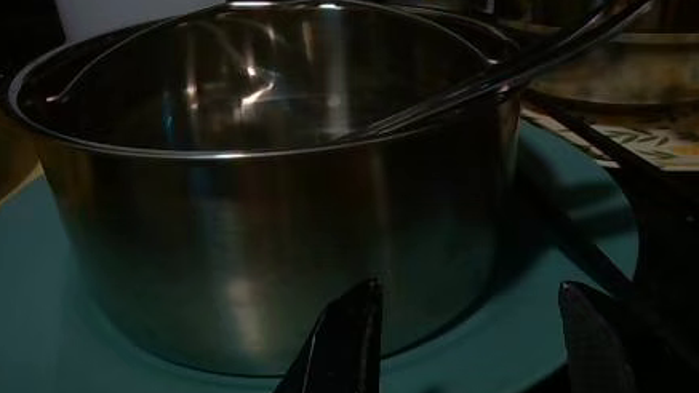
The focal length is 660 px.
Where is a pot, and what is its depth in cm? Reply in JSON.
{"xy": [216, 218], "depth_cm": 14.6}
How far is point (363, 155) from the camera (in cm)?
14.5
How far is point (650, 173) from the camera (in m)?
0.263
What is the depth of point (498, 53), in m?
0.217
